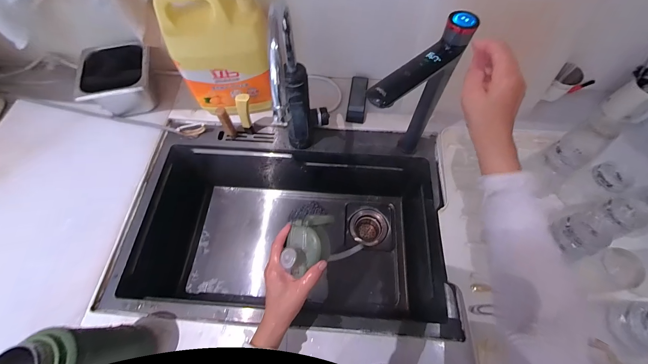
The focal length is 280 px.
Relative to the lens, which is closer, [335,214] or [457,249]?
[457,249]

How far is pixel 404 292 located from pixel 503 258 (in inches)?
17.72

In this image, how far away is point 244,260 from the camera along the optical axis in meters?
0.770

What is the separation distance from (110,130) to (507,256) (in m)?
1.064

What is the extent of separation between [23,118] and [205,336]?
2.378 feet

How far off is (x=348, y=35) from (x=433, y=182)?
16.57 inches

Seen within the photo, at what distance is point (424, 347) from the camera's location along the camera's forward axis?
1.585ft

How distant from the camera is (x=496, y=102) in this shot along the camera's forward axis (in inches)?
12.26

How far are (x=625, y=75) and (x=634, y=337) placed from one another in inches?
25.86

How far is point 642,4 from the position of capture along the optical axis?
2.096 ft

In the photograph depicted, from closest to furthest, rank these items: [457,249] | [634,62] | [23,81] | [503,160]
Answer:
[503,160]
[457,249]
[634,62]
[23,81]

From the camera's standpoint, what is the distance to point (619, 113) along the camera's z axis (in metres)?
0.678

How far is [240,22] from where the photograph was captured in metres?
0.532

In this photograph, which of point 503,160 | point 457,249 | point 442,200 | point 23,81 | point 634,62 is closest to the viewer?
point 503,160

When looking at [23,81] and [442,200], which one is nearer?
[442,200]

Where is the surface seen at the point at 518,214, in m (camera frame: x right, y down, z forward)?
(0.213, 0.036, 0.305)

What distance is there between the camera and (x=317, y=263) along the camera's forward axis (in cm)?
39.8

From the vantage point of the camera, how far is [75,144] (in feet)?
2.589

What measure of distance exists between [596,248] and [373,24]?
2.069ft

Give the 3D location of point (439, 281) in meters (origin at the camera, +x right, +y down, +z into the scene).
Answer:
(0.232, 0.200, 0.558)

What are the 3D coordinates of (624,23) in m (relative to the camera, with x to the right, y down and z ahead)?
(0.721, -0.380, 0.668)

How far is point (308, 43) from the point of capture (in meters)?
0.688
